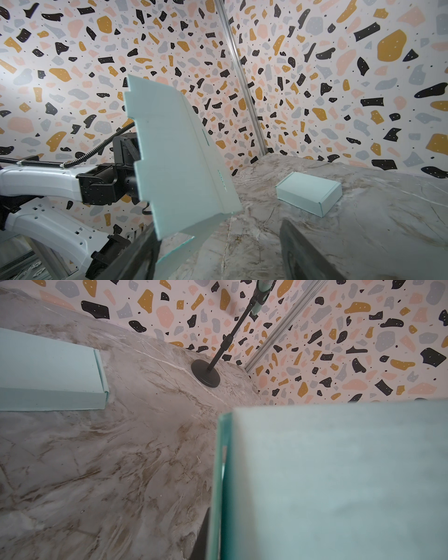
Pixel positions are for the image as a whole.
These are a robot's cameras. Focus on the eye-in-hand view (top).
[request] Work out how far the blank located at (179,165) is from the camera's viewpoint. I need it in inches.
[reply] around 3.6 inches
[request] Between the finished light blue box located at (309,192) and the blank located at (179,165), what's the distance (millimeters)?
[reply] around 475 millimeters
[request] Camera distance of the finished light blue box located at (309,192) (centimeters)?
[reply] around 45.1 centimeters
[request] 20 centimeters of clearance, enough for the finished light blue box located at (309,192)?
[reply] yes
